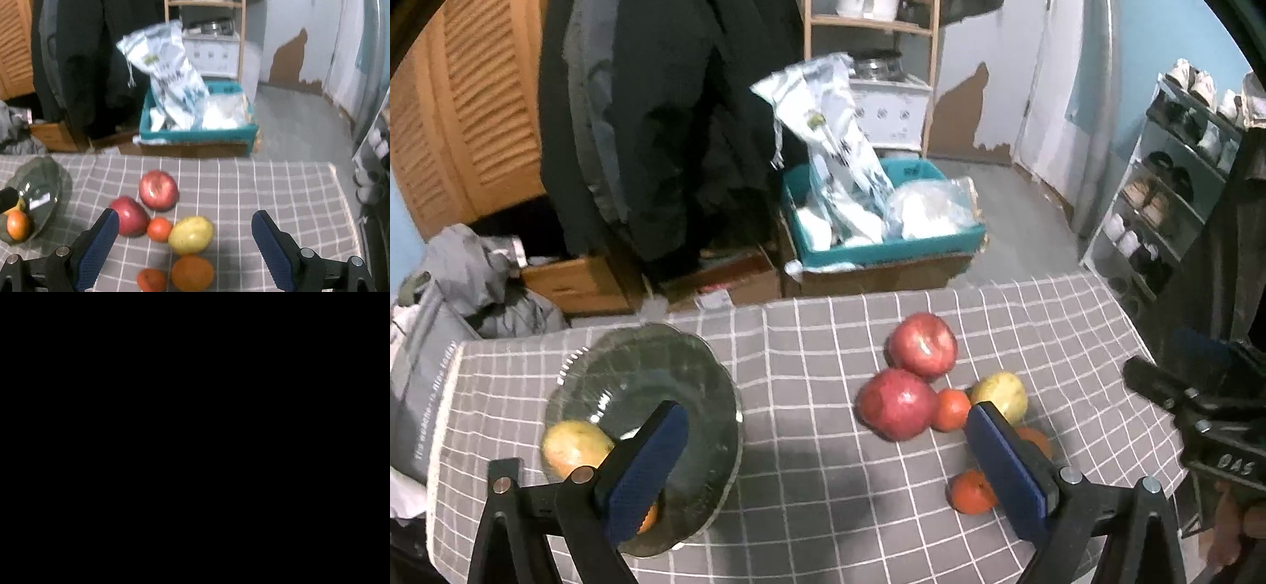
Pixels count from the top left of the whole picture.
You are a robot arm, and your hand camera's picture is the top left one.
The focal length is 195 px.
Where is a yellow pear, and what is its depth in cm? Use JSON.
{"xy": [191, 235], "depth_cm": 27.8}
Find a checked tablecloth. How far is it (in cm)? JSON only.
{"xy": [272, 197], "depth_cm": 37.0}
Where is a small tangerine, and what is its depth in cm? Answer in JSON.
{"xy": [159, 229], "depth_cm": 30.2}
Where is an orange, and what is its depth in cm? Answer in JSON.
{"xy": [192, 273], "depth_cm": 24.0}
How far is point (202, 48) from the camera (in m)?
0.637
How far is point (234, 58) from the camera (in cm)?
65.3
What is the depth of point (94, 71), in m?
0.558
